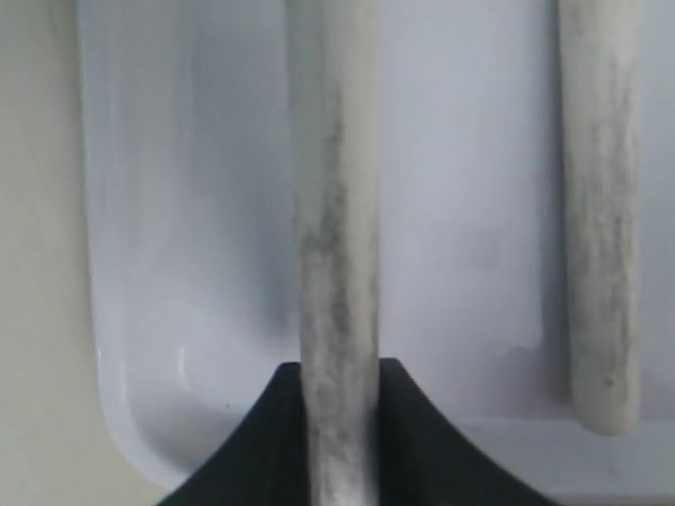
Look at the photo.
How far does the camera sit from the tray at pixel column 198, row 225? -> about 12.2 centimetres
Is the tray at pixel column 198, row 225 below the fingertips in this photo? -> no
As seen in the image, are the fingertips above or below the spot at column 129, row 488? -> above
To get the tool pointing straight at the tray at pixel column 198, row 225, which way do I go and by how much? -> 3.0 centimetres left; 3.6 centimetres up
